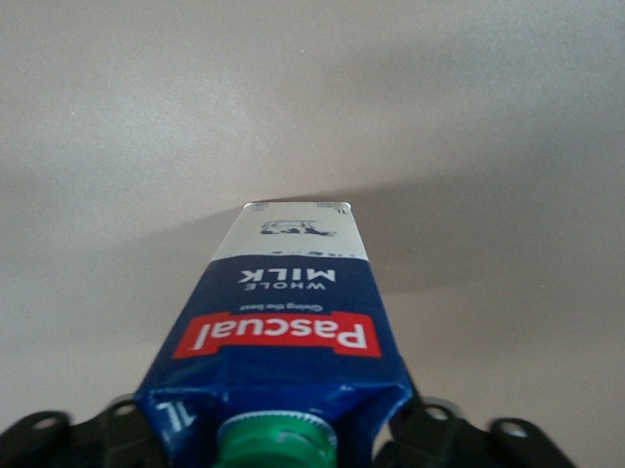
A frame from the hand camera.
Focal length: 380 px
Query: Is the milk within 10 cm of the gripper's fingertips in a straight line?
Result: yes
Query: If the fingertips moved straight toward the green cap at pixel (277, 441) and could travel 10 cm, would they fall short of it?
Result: no
